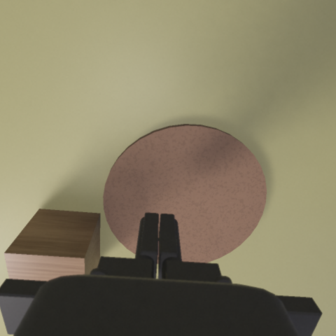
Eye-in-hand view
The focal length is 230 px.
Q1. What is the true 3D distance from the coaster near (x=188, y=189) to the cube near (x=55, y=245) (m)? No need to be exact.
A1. 0.08

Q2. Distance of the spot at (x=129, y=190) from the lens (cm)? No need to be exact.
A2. 13

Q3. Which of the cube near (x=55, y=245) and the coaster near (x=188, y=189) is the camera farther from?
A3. coaster

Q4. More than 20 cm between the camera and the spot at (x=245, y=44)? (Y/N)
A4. N

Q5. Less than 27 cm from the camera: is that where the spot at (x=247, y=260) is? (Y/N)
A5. Y

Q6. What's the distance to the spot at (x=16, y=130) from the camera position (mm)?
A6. 119

